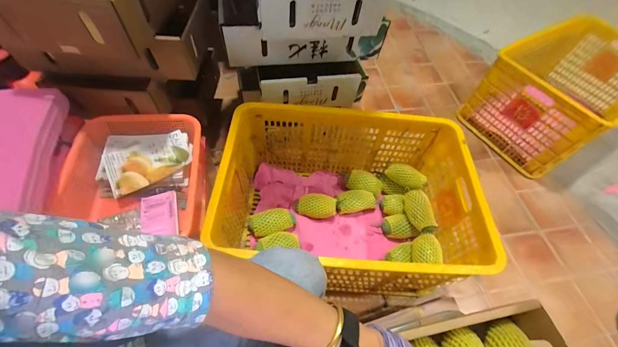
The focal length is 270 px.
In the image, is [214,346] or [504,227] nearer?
[214,346]

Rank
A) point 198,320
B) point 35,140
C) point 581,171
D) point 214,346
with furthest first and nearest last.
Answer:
point 581,171
point 35,140
point 214,346
point 198,320

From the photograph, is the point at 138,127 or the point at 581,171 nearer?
the point at 138,127

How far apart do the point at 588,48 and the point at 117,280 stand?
5.804 feet

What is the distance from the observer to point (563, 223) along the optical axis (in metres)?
0.951

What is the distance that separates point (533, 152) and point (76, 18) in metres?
1.376

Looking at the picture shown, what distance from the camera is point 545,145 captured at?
0.956 meters

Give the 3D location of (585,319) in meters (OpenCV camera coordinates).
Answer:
(0.783, 0.415, 0.762)

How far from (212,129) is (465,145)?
835 mm

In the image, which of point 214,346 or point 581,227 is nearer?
point 214,346

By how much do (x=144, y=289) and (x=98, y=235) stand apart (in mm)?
48

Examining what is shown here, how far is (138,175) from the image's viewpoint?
0.664 m

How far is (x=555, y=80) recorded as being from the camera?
131.1 centimetres

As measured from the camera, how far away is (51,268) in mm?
154

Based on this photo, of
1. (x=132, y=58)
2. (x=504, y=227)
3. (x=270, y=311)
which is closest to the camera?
(x=270, y=311)

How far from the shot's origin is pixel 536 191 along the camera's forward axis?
1012mm

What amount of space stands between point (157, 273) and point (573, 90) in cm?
183.2

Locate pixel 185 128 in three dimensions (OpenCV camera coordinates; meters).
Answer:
(-0.345, -0.126, 0.753)

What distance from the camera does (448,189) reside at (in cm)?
74.8

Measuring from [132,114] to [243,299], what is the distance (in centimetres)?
69.9

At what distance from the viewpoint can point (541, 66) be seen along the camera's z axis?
1.304 meters

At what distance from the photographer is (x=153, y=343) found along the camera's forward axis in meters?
0.380

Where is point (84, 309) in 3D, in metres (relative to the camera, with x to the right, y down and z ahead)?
(-0.136, 0.083, 0.163)
